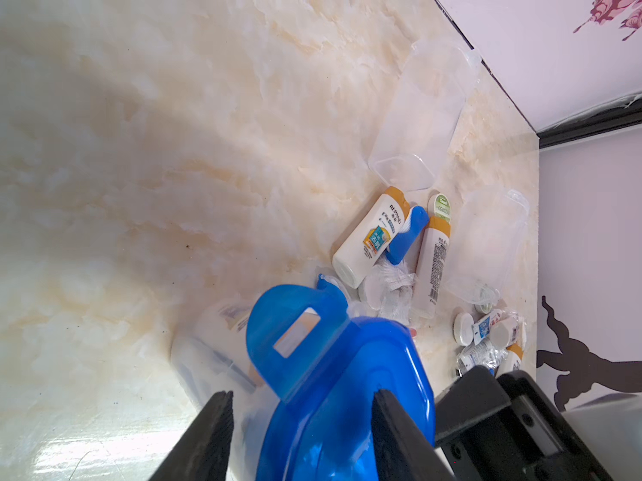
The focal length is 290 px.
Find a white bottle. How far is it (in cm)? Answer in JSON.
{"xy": [365, 245], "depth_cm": 28.4}
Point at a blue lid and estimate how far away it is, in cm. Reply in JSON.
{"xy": [402, 242], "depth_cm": 33.8}
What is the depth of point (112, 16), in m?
0.183
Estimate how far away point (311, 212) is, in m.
0.275
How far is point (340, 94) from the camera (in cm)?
30.3
